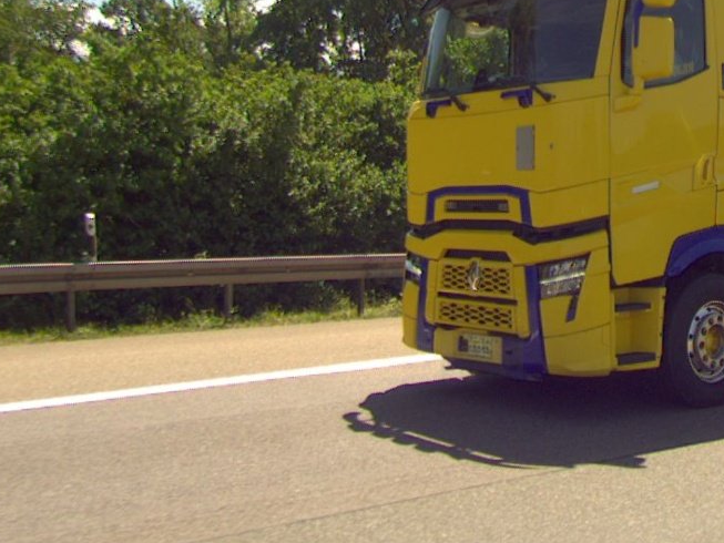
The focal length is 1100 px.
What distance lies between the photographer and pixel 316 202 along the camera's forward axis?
17.4 m

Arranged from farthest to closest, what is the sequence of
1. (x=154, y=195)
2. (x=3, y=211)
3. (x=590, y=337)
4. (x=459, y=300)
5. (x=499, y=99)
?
1. (x=154, y=195)
2. (x=3, y=211)
3. (x=459, y=300)
4. (x=499, y=99)
5. (x=590, y=337)

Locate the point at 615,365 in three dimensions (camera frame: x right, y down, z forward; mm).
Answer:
(1803, 639, 7668)

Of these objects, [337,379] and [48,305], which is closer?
[337,379]

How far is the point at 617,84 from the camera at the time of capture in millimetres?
7630

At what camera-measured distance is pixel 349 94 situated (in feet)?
61.8

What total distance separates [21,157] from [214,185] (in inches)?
109

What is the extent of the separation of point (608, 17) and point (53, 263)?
321 inches

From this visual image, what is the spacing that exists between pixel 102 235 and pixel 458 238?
26.2 ft

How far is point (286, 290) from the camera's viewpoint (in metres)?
17.0

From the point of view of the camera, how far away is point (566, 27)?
9.99m

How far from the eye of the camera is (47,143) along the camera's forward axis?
1451 cm

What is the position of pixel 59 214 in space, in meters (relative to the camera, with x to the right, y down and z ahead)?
(-3.79, -0.72, 14.73)

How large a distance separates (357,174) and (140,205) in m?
5.35

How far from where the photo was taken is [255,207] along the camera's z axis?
54.3 ft

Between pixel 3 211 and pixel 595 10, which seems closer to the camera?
pixel 595 10

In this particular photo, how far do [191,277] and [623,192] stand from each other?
7601mm

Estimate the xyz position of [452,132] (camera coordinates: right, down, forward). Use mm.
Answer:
(782, -1137, 9264)

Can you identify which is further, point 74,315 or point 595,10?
point 74,315

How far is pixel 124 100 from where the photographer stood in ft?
52.5

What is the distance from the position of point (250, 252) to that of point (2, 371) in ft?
20.6

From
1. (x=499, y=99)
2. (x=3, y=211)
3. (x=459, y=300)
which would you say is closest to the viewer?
(x=499, y=99)

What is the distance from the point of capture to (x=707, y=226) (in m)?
7.90
